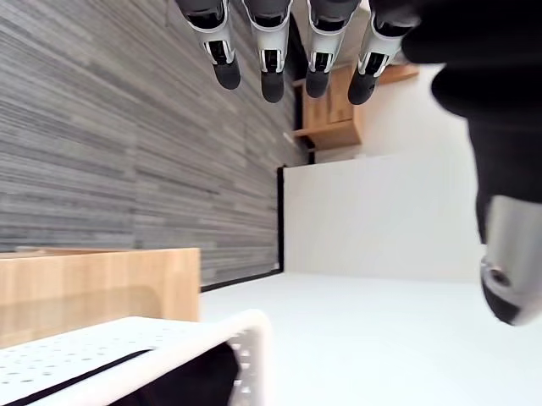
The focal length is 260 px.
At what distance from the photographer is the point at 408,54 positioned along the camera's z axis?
74mm

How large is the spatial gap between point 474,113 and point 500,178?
2.6cm

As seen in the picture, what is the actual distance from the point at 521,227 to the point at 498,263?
0.61 inches

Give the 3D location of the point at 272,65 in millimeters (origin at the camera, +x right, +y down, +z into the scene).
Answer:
(-3, -75, 134)

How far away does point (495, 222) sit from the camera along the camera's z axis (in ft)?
0.285

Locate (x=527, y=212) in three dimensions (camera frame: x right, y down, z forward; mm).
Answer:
(83, 1, 85)

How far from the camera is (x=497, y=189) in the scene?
0.082m

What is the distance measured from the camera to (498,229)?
86 millimetres

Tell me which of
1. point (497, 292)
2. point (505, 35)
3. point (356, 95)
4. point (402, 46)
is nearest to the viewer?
point (505, 35)

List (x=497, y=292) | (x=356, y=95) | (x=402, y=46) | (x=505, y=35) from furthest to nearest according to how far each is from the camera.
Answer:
1. (x=356, y=95)
2. (x=497, y=292)
3. (x=402, y=46)
4. (x=505, y=35)

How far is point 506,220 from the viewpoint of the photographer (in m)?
0.083

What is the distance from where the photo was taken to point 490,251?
0.096 meters

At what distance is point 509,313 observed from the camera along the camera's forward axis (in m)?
0.095

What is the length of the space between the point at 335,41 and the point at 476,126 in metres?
0.088

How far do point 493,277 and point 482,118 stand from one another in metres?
0.063

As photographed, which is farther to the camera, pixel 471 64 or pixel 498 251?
pixel 498 251

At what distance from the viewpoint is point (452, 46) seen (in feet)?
0.195

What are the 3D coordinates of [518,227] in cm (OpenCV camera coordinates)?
(7.8, 0.5, 8.3)

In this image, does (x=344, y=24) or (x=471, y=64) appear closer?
(x=471, y=64)

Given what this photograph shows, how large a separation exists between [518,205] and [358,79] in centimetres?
8.7

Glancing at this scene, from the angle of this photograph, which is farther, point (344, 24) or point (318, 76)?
point (318, 76)

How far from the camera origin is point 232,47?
0.432 feet
